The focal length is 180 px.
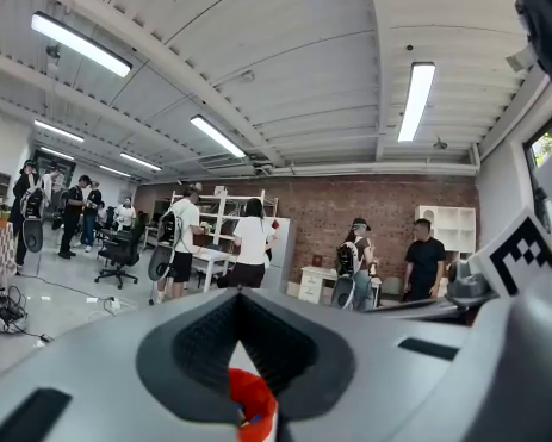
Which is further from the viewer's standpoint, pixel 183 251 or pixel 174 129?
pixel 174 129

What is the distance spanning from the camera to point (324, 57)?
133.3 centimetres

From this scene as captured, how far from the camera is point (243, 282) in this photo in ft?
5.913

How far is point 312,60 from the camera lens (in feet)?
4.516

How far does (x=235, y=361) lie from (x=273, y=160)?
10.767 ft

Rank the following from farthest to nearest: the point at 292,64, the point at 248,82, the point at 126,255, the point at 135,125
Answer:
the point at 135,125 > the point at 126,255 > the point at 248,82 > the point at 292,64

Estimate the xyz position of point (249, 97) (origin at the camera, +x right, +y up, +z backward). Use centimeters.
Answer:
(-27.7, 157.2, -195.2)

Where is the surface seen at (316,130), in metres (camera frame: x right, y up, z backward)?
(0.671, 1.385, -2.614)

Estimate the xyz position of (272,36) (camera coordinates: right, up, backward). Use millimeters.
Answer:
(57, 1610, -1127)

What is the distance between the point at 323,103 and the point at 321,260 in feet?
8.359

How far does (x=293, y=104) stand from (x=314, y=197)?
6.098ft

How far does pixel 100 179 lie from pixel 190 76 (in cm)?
496.7

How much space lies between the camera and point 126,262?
196.0 centimetres

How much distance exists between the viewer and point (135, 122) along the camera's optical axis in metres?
2.309

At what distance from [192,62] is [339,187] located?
3068mm

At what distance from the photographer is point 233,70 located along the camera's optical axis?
1523 mm

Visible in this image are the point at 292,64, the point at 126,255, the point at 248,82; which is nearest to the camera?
the point at 292,64

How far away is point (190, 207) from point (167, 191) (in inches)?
144.81

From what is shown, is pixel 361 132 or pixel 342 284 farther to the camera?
pixel 361 132

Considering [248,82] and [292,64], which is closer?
[292,64]

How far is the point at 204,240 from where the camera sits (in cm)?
398.3

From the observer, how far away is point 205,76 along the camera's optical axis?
1.579 metres

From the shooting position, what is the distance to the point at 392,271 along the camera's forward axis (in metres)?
2.853
